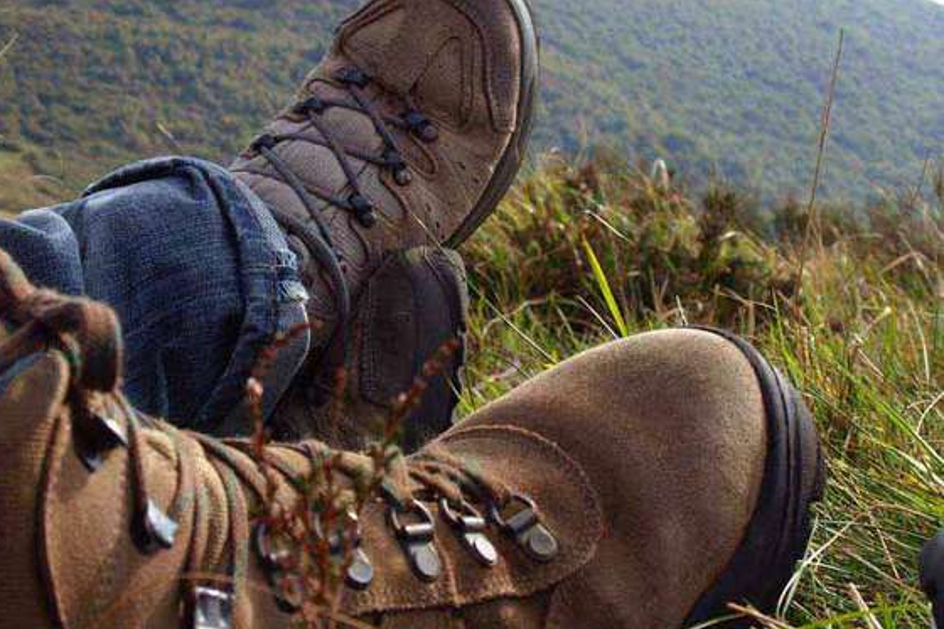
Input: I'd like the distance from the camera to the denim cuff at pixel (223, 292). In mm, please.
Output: 1159 mm
